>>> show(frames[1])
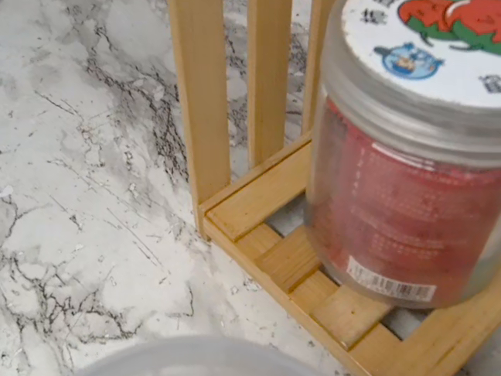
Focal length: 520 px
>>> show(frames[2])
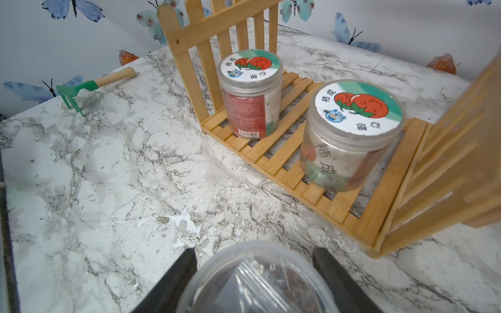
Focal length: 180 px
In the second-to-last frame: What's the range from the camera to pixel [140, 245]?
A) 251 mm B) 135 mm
A

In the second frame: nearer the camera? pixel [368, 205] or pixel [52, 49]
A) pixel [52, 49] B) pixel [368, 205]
B

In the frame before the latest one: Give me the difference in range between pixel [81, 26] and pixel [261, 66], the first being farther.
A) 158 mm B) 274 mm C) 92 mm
A

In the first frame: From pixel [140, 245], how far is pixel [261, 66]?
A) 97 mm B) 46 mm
A

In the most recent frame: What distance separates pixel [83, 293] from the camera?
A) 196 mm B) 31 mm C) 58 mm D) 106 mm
A

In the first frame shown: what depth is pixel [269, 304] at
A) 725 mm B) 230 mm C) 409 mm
B

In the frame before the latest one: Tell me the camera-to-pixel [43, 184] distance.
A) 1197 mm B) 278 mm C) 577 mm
B

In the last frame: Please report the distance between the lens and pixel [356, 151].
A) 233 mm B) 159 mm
B

